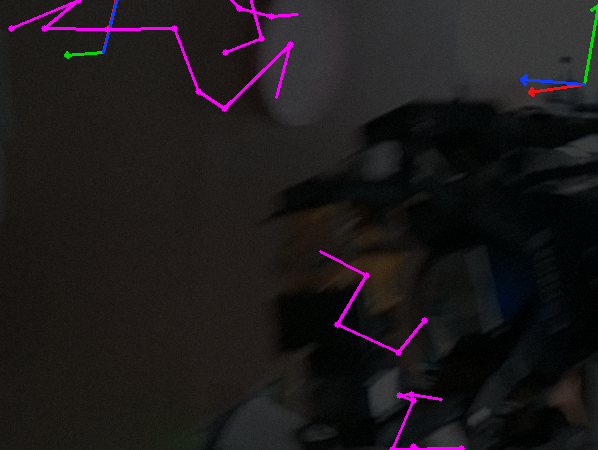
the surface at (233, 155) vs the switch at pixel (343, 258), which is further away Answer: The surface at (233, 155).
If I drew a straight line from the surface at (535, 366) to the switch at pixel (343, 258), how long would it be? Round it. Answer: 0.09 m.
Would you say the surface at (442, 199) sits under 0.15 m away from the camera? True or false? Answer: False.
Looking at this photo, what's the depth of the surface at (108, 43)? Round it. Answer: 0.77 m.
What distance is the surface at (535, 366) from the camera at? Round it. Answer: 0.29 m.
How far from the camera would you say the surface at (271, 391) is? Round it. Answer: 1.19 m.
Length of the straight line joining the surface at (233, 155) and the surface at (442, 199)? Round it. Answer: 0.69 m.
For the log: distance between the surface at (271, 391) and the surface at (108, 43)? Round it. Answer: 0.60 m.
